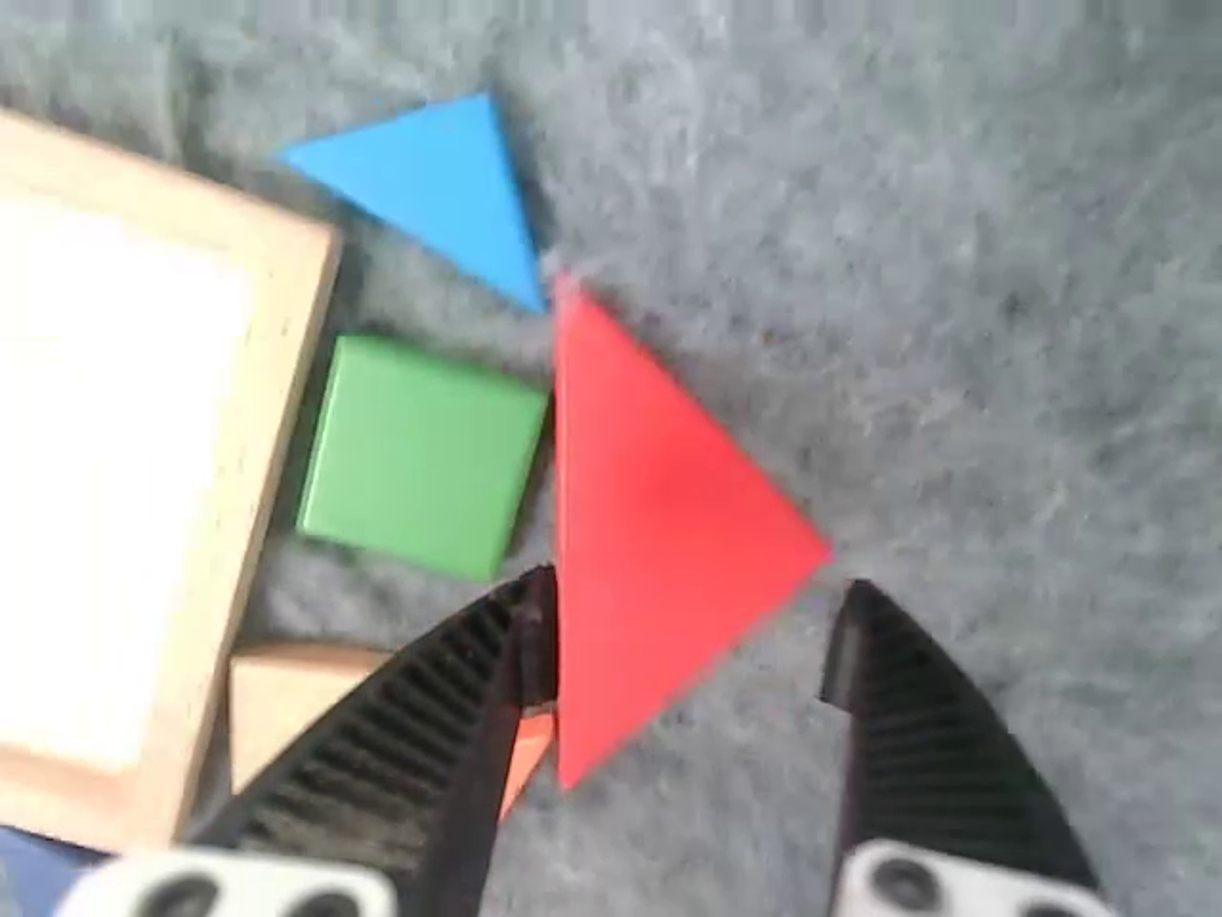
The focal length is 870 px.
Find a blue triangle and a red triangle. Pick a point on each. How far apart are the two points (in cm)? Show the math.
Blue triangle: pixel (432, 180), depth: about 13.2 cm
Red triangle: pixel (659, 507), depth: about 14.9 cm
Gap across the image: about 6.2 cm
Depth gap = 14.9 - 13.2 = 1.7 cm
Total distance = sqrt(gap across the image^2 + depth gap^2) = sqrt(6.2^2 + 1.7^2) = 6.4 cm
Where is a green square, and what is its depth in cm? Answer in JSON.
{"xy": [421, 455], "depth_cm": 14.4}
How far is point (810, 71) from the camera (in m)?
0.136
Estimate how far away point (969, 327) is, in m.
0.147
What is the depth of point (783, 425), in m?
0.152
